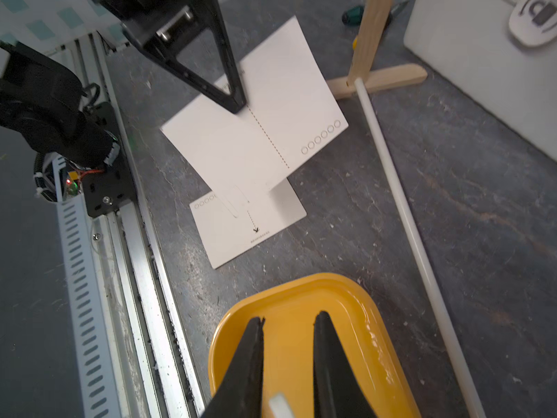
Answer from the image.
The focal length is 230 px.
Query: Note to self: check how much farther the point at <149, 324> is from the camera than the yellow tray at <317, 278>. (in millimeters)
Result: 68 millimeters
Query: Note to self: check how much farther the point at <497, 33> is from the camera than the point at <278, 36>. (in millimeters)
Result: 79 millimeters
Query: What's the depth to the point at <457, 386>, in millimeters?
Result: 248 millimeters
